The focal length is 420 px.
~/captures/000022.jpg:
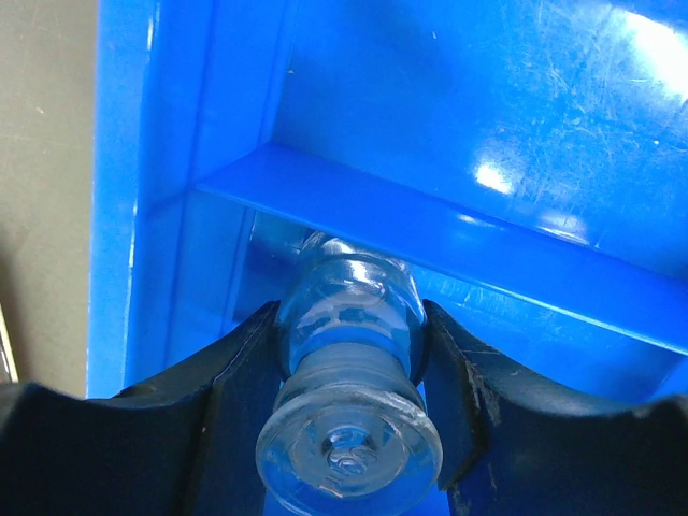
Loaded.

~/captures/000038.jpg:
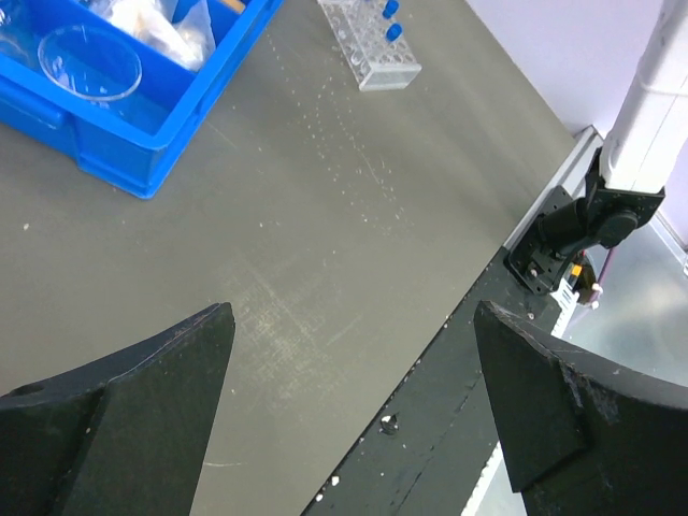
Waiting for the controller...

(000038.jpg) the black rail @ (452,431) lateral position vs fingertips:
right: 0.095 m
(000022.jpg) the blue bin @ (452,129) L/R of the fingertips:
right
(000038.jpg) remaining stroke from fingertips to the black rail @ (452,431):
0.048 m
